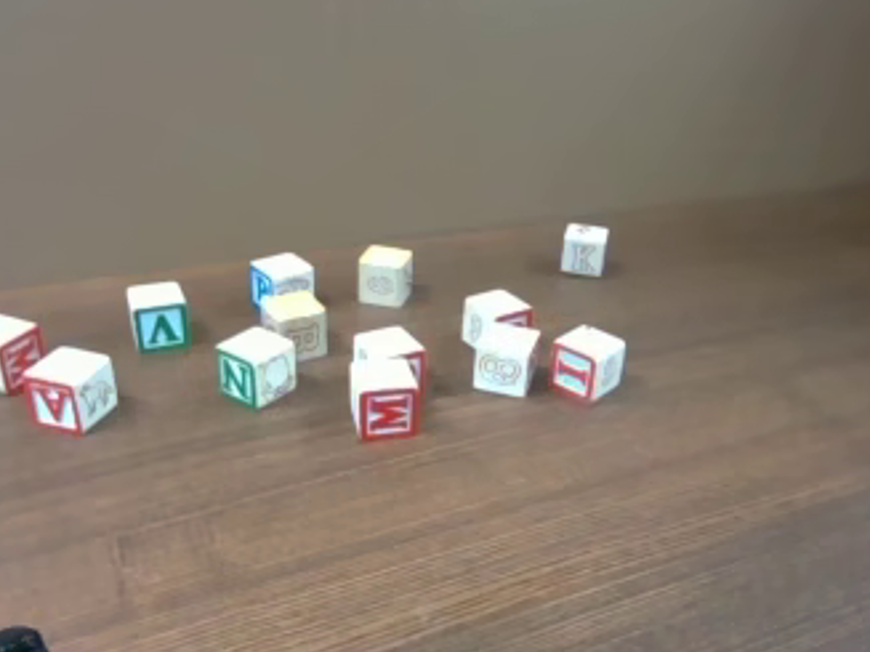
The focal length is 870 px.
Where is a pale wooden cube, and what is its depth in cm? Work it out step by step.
Pixel: (293, 312)
Edges: (290, 293), (300, 359)
Apparent size = sqrt((300 - 290)^2 + (359 - 293)^2) = 67 px
Physical size: about 3.9 cm
Distance from the camera = focal length * physical size / apparent size = 870 * 3.9 / 67 = 50.6 cm
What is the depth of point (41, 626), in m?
0.320
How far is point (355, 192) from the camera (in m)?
0.653
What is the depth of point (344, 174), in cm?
64.3
